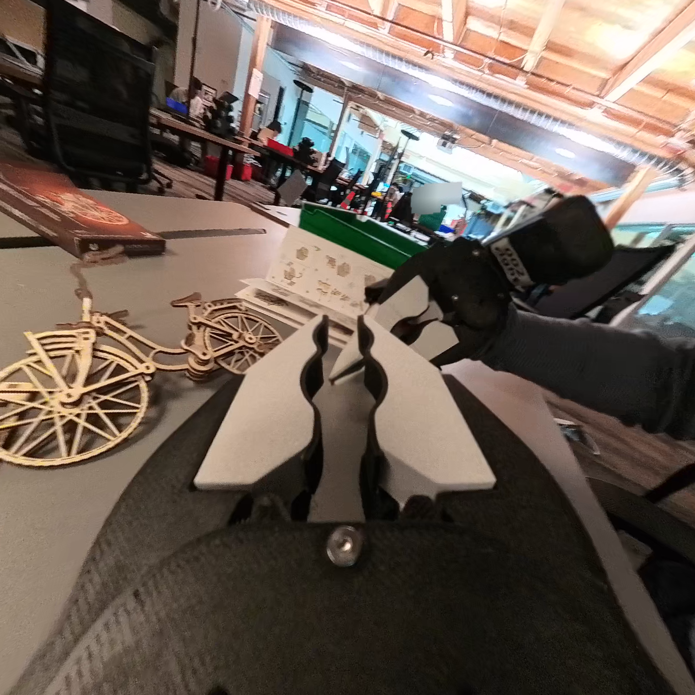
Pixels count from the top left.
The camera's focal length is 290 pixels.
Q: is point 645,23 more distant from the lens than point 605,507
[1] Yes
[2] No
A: 1
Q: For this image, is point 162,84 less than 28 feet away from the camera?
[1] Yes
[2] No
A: 1
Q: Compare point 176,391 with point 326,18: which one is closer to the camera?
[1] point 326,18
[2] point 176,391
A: 2
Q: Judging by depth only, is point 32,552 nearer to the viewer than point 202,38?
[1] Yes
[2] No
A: 1
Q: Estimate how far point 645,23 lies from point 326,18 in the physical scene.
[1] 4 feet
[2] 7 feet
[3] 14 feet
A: 3
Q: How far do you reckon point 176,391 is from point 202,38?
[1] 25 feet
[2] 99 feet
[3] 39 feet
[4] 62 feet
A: 1
